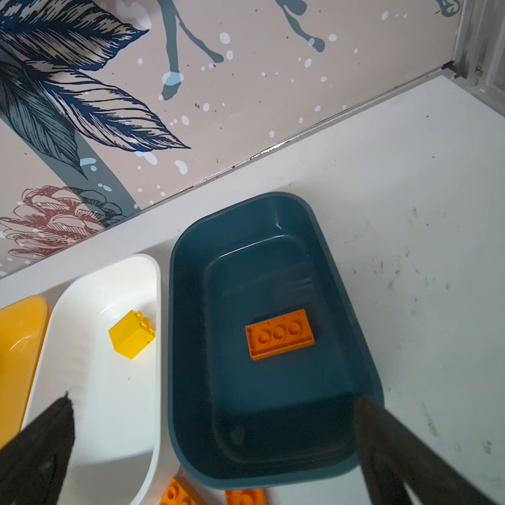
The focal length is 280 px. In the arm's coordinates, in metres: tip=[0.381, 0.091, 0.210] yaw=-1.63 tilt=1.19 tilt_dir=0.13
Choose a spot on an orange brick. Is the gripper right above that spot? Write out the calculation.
Orange brick: pixel (279, 334)
Spot straight below the gripper: (311, 461)
Gap right in the image ~ -0.010 m
Gap up in the image ~ 0.099 m
Image right, in the arm's axes = (cos(yaw), sin(yaw)) = (cos(-1.63), sin(-1.63)) = (-0.059, -0.998)
Image up, in the arm's axes = (-sin(yaw), cos(yaw)) = (0.998, -0.059)
Move = gap right * image right + gap up * image up = -0.010 * (-0.059, -0.998) + 0.099 * (0.998, -0.059) = (0.099, 0.004) m
New position = tip + move = (0.381, 0.091) + (0.099, 0.004) = (0.480, 0.095) m
Distance to move = sqrt(0.099**2 + 0.004**2) = 0.099 m
Lined up (within 0.02 m)? 0.099 >= 0.02, so no
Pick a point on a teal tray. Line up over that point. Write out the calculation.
Teal tray: pixel (187, 306)
Spot straight below the gripper: (311, 461)
Gap right in the image ~ -0.102 m
Gap up in the image ~ 0.133 m
Image right, in the arm's axes = (cos(yaw), sin(yaw)) = (cos(-1.63), sin(-1.63)) = (-0.059, -0.998)
Image up, in the arm's axes = (-sin(yaw), cos(yaw)) = (0.998, -0.059)
Move = gap right * image right + gap up * image up = -0.102 * (-0.059, -0.998) + 0.133 * (0.998, -0.059) = (0.139, 0.094) m
New position = tip + move = (0.381, 0.091) + (0.139, 0.094) = (0.520, 0.185) m
Distance to move = sqrt(0.139**2 + 0.094**2) = 0.168 m
Lined up before the move (within 0.02 m)? 0.168 >= 0.02, so no
